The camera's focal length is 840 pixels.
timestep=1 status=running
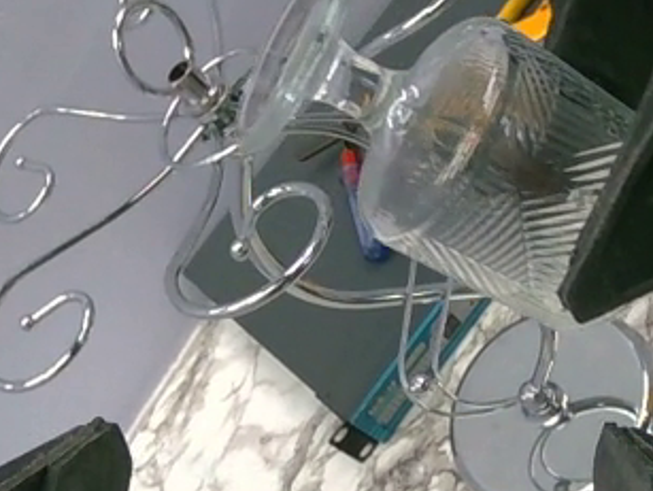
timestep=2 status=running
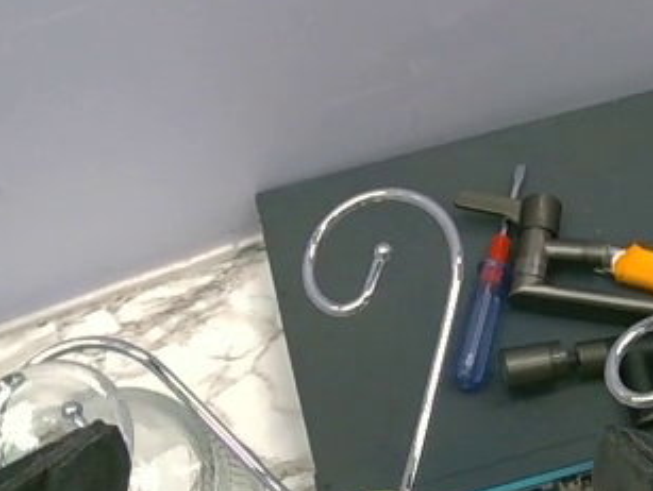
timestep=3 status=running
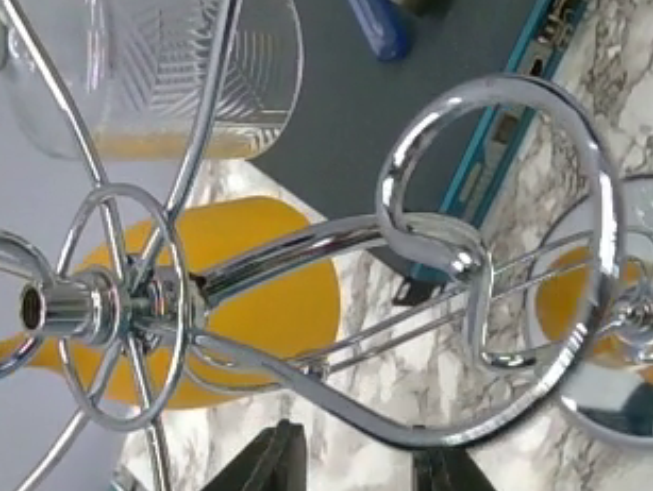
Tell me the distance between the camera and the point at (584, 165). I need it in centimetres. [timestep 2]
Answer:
Approx. 64.1 centimeters
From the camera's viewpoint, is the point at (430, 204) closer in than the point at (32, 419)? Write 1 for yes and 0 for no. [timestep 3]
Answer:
1
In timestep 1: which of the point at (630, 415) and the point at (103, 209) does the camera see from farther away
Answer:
The point at (103, 209)
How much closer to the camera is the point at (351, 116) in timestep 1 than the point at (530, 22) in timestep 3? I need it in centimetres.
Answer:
21.4 centimeters
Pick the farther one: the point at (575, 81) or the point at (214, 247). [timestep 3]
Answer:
The point at (575, 81)
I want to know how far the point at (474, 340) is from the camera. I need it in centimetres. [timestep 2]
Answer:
Approx. 54.6 centimeters
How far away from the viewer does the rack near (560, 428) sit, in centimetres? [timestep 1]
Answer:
Approx. 49.8 centimeters
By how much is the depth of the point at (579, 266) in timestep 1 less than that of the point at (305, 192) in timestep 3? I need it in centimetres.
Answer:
34.2 centimeters
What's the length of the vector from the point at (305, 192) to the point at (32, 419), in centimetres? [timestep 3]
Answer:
Approx. 33.9 centimeters
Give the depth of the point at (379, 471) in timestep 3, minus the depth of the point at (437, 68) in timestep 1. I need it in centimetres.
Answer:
32.4 centimeters
